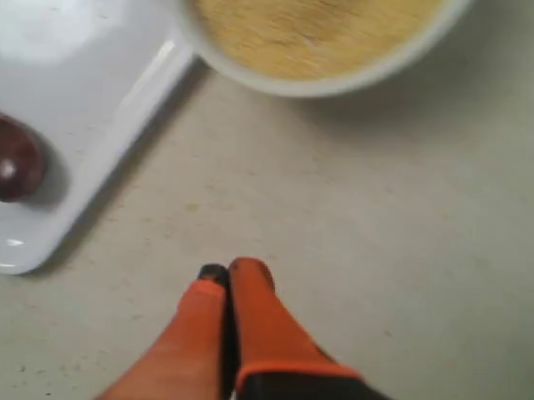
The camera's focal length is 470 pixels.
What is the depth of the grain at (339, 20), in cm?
19.2
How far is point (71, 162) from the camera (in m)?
0.277
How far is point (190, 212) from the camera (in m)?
0.269
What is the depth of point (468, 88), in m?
0.238
